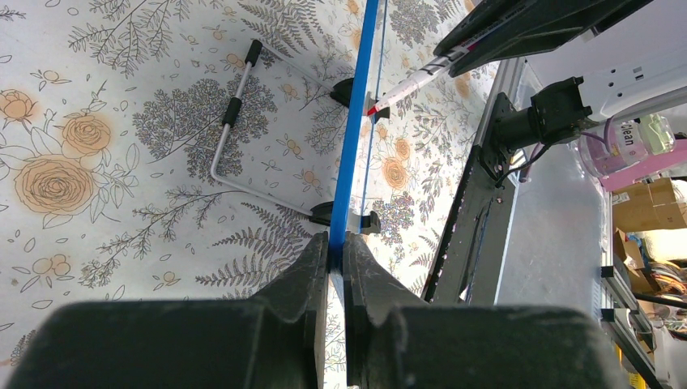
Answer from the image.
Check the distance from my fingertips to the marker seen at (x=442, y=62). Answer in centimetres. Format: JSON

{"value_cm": 13.3}

